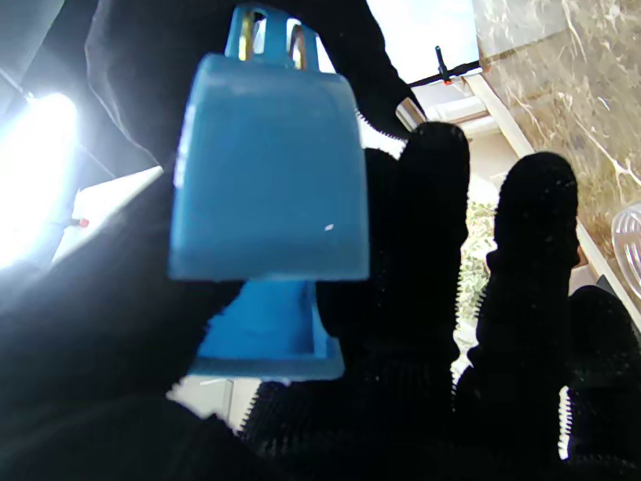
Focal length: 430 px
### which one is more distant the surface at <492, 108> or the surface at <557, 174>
surface at <492, 108>

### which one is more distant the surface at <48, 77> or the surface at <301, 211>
surface at <48, 77>

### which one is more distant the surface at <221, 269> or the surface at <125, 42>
surface at <125, 42>

